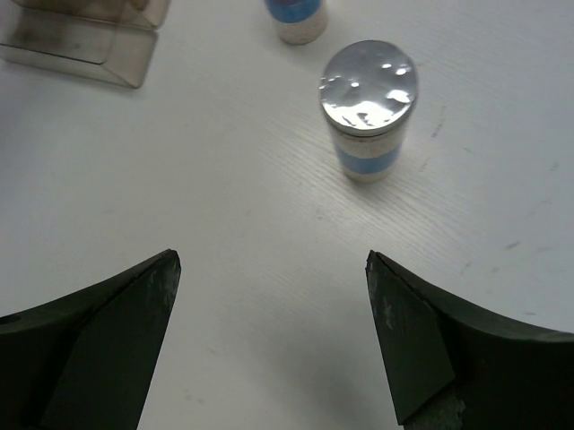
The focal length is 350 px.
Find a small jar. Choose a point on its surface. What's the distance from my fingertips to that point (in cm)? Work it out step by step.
Where the fingertips would meet: at (272, 259), depth ≈ 14.9 cm
Small jar: at (369, 82), depth ≈ 20.6 cm
Forward = object depth − fingertip depth = 20.6 − 14.9 = 5.7 cm
Right of the fingertips ≈ 5.5 cm
Down from the fingertips ≈ -9.8 cm
Straight-line distance = √(forward² + right² + down²) = √(5.7² + 5.5² + (-9.8)²) = 12.6 cm
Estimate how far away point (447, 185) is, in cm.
33.1
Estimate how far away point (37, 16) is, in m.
0.472
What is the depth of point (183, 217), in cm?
39.2
